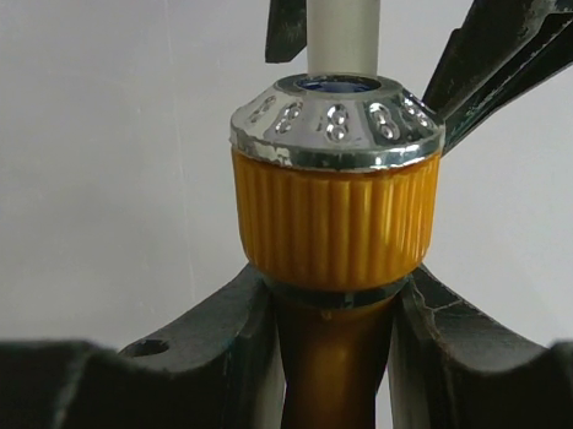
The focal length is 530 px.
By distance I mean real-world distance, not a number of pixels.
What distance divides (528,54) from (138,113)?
468mm

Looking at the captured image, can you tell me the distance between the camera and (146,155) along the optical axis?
0.58 m

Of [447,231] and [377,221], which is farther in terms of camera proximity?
[447,231]

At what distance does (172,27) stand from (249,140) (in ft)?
1.63

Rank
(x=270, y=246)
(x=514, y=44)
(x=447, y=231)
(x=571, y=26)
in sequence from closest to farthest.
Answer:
1. (x=270, y=246)
2. (x=514, y=44)
3. (x=571, y=26)
4. (x=447, y=231)

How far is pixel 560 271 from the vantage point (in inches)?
24.41

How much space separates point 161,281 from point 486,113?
19.70 inches

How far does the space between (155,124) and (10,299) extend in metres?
0.26

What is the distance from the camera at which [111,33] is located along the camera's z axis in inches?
21.41

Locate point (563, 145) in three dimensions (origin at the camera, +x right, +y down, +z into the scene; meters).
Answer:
(0.318, -0.079, 0.575)

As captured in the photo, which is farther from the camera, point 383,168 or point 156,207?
point 156,207

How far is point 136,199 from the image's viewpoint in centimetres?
59.4

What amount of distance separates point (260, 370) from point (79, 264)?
576 millimetres

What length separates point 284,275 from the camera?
3.67 inches

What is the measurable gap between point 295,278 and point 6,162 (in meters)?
0.57

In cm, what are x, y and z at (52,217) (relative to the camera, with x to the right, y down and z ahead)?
(-24.9, 0.2, 59.8)

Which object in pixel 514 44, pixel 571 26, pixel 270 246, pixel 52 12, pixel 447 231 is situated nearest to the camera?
pixel 270 246

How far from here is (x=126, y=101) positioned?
563 mm

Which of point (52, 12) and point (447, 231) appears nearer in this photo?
point (52, 12)

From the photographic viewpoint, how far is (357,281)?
0.295 ft

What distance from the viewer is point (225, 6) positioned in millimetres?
536

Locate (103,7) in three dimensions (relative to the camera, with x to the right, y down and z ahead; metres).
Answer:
(-0.181, -0.206, 0.537)

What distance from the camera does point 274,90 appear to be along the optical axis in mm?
98
